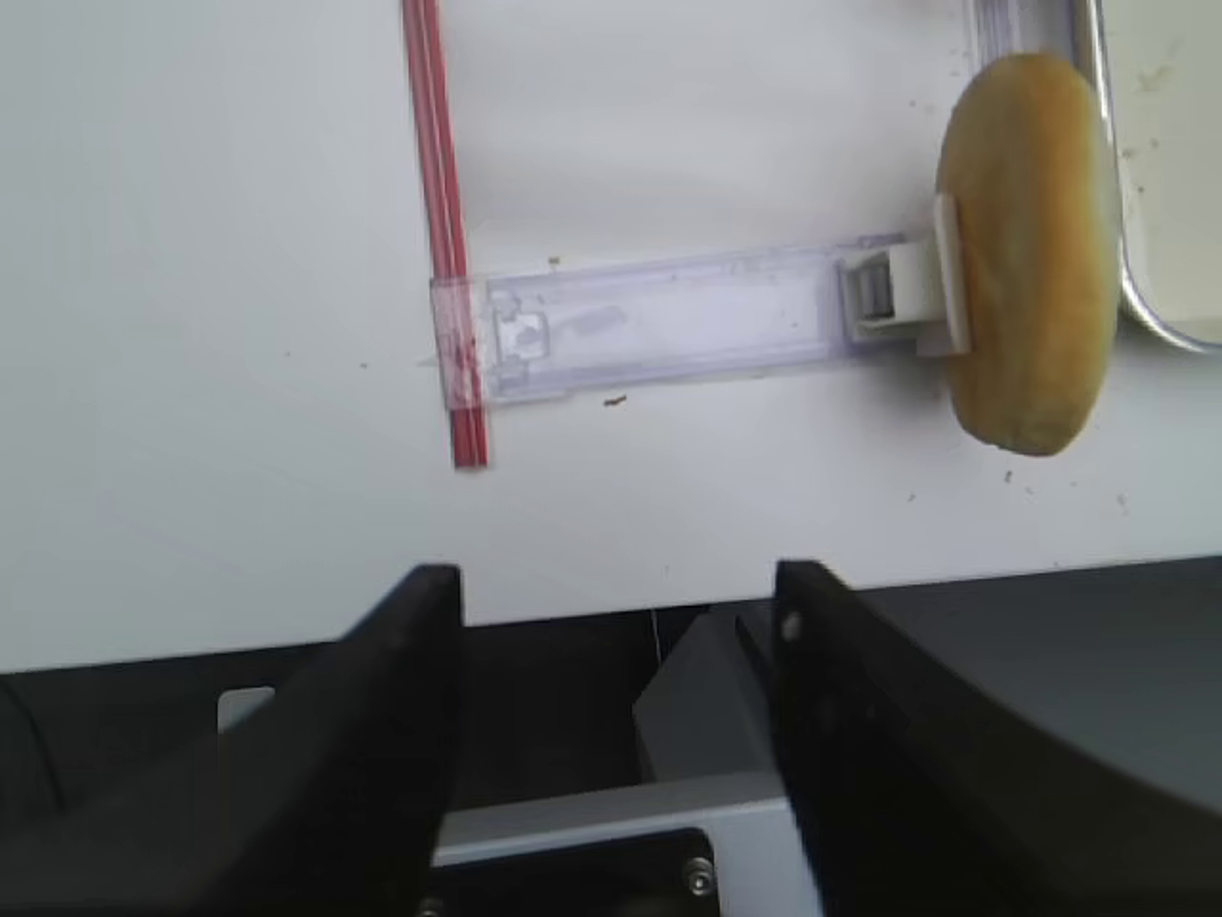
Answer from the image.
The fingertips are 162 millimeters off the table.
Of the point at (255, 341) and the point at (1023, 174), the point at (255, 341) is lower.
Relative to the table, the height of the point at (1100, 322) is 99 millimeters.
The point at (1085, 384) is 93 millimeters above the table.
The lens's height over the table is 281 millimeters.
